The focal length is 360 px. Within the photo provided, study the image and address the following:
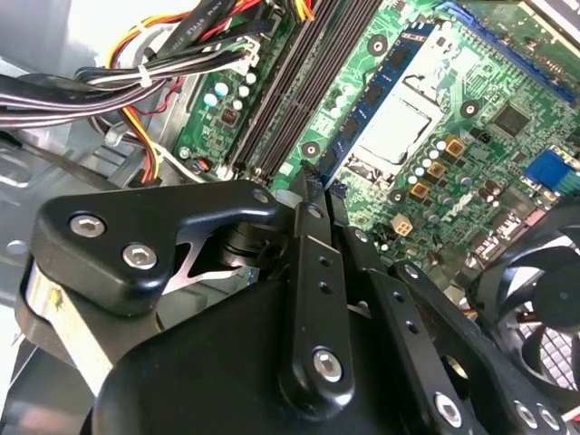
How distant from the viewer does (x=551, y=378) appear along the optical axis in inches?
7.09

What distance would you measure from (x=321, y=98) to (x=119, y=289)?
0.18 m

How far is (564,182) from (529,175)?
0.086 ft

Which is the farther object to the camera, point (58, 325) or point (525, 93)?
point (525, 93)

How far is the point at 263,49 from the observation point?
0.20 metres

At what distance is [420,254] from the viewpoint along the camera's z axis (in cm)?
29.3

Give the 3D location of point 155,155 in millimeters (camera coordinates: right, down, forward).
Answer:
(-82, -37, 220)

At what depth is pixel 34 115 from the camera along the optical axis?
0.482 ft

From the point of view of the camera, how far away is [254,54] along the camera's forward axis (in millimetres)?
191

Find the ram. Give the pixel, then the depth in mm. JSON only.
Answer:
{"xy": [372, 95], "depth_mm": 157}

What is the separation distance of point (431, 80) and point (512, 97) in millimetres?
55

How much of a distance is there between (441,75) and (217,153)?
0.494 ft

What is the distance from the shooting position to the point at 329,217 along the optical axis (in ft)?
0.45

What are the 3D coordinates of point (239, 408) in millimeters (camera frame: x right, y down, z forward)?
(-8, 30, 56)

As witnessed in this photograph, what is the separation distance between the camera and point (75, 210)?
73 millimetres

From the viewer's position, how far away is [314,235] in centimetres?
11.0

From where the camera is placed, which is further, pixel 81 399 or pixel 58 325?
pixel 81 399

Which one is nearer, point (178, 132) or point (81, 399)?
point (81, 399)
